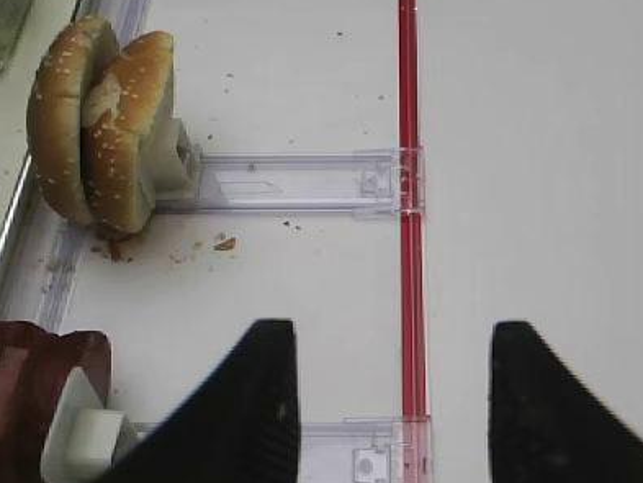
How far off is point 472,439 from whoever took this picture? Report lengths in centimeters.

approx. 8.4 cm

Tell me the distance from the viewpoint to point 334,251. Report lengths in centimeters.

approx. 37.8 cm

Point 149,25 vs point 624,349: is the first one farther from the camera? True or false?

true

